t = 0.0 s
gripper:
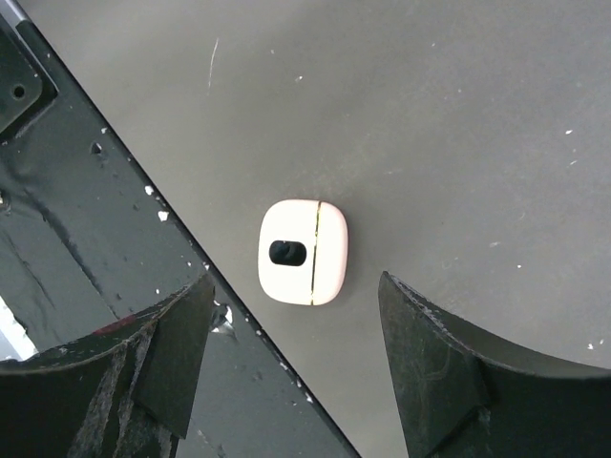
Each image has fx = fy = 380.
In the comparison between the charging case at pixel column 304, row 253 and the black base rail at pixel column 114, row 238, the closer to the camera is the charging case.
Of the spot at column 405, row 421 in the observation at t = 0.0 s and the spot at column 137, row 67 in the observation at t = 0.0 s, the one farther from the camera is the spot at column 137, row 67 in the observation at t = 0.0 s.
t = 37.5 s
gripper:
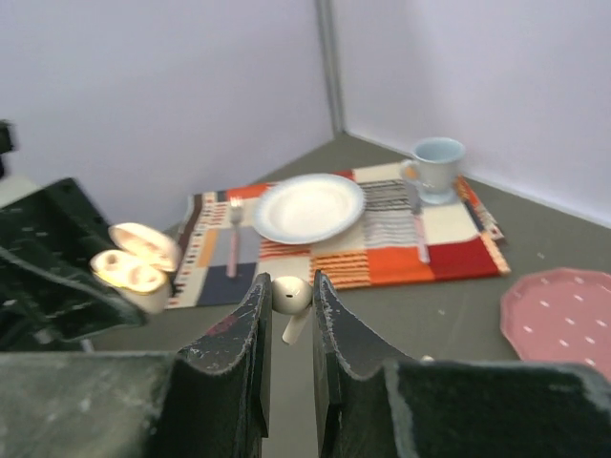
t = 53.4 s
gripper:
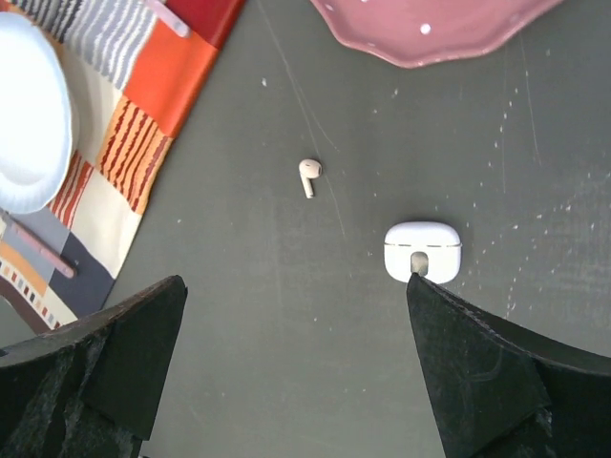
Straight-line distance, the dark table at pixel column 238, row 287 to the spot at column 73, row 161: 25.1 cm.
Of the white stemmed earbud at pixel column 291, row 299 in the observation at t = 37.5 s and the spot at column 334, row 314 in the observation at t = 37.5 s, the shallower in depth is the spot at column 334, row 314 in the observation at t = 37.5 s.
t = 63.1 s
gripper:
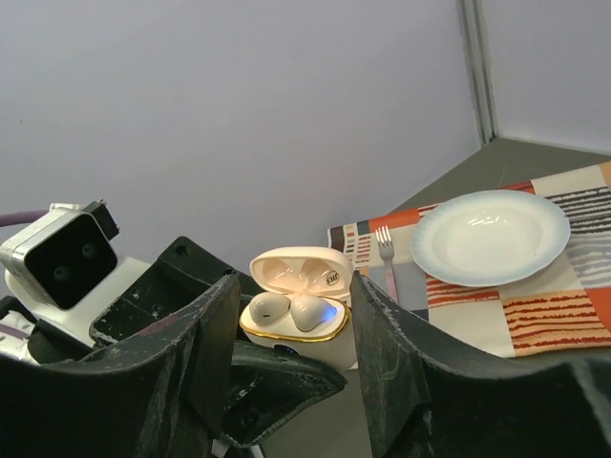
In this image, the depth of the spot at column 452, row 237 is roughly 57.9 cm.
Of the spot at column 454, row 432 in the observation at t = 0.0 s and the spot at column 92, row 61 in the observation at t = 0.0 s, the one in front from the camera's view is the spot at column 454, row 432 in the observation at t = 0.0 s.
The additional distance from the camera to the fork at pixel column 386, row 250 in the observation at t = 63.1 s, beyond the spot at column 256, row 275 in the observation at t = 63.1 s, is 46.4 cm.
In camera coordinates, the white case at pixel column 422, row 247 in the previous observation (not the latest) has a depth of 26.4 cm.
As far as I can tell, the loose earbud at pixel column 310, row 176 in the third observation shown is 30.6 cm from the camera.
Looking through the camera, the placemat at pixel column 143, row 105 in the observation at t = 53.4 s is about 36.7 cm away.
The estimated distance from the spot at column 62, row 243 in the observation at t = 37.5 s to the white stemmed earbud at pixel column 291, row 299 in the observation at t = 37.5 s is 21.6 cm.
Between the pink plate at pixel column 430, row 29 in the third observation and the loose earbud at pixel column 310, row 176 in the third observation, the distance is 13.5 cm.
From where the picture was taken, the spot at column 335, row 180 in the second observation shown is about 73.0 cm away.
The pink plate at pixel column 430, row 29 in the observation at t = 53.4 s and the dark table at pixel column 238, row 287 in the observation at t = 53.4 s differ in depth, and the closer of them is the pink plate.
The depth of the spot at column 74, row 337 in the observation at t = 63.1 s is 19.7 cm.
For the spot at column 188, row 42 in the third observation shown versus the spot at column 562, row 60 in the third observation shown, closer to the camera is the spot at column 562, row 60 in the third observation shown.
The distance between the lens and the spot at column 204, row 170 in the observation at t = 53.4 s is 35.8 cm.
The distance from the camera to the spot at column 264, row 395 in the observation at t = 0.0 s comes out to 20.9 cm.
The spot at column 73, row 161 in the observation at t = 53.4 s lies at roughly 42.5 cm from the camera.
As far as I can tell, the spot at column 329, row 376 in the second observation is 5.9 cm from the camera.
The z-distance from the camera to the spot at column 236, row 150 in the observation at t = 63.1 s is 61.4 cm.
